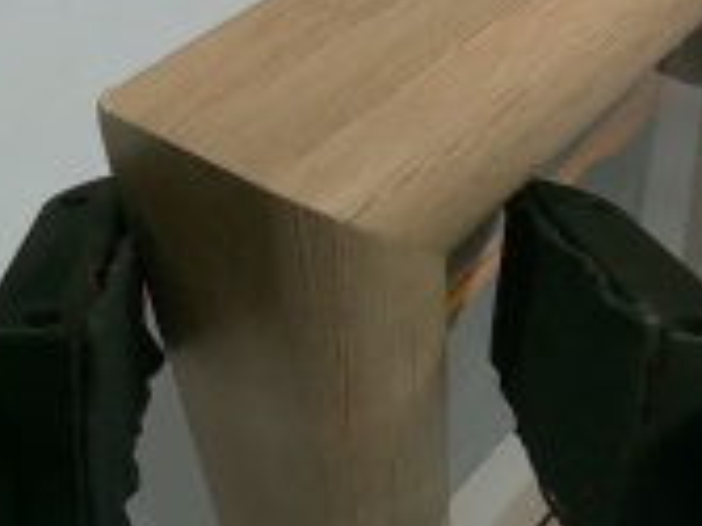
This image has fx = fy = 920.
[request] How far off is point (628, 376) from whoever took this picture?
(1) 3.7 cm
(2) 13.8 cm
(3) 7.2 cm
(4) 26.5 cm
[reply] (3)
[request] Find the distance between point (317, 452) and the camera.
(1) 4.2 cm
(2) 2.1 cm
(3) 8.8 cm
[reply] (3)
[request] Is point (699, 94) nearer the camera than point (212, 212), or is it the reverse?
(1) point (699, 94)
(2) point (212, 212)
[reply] (2)
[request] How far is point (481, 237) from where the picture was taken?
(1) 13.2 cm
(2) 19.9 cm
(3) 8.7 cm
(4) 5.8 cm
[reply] (3)
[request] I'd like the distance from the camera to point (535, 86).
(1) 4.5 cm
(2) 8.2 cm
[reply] (2)
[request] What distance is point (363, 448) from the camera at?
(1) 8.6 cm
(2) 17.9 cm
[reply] (1)
